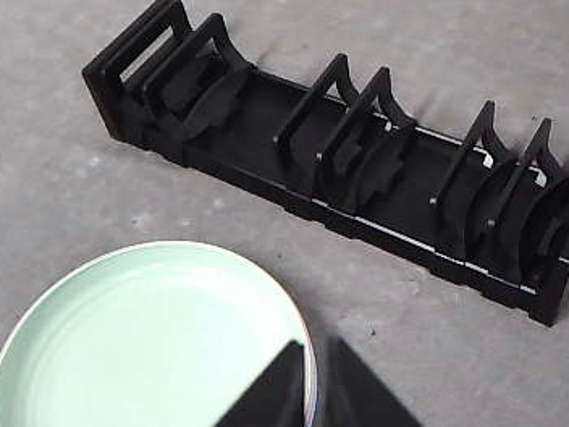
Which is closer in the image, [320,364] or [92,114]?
[320,364]

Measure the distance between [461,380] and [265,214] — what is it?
0.653ft

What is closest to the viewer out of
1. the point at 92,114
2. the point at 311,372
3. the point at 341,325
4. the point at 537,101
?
the point at 311,372

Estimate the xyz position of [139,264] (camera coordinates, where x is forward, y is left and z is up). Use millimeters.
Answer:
(535, 105, -37)

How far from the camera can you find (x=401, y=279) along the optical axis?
0.530 m

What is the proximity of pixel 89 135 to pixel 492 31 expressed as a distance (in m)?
0.383

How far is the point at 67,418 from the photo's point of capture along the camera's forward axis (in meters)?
0.491

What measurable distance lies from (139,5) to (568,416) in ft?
1.861

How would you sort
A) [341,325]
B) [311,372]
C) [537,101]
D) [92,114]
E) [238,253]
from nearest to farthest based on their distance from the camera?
[311,372], [341,325], [238,253], [537,101], [92,114]

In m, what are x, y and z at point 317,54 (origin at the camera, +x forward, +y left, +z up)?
(0.685, -0.031, 0.151)

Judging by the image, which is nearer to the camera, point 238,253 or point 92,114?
point 238,253

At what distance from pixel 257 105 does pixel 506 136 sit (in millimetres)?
216

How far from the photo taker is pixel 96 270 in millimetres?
527

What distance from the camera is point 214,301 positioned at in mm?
526

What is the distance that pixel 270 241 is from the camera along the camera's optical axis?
56.5cm

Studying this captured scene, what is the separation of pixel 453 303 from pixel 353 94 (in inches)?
7.46

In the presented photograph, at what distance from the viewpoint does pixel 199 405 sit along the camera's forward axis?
0.485 metres

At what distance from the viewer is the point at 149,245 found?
53.1 centimetres

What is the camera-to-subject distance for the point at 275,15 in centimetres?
72.6

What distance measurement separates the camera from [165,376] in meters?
0.500

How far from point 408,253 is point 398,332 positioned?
0.061 metres

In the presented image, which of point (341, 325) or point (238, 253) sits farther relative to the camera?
point (238, 253)

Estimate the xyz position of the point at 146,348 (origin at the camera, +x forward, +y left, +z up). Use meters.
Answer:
(0.514, 0.096, -0.094)
